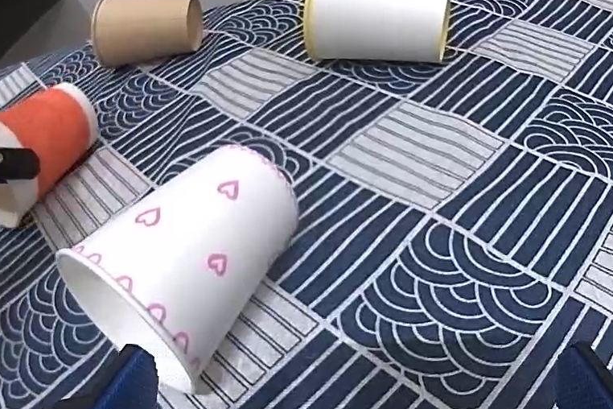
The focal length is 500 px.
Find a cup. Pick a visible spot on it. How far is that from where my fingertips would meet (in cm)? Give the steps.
Where the fingertips would meet: pixel (352, 346), depth: about 12.9 cm
Cup: pixel (165, 278), depth: about 15.9 cm
Forward = object depth - fingertip depth = 15.9 - 12.9 = 3.0 cm
Right of the fingertips: about -6.3 cm
Down from the fingertips: about -1.3 cm
Distance = sqrt(forward^2 + right^2 + down^2) = sqrt(3.0^2 + (-6.3)^2 + (-1.3)^2) = 7.1 cm
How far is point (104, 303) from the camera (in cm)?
19.9
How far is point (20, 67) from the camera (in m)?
0.49
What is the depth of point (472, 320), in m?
0.20
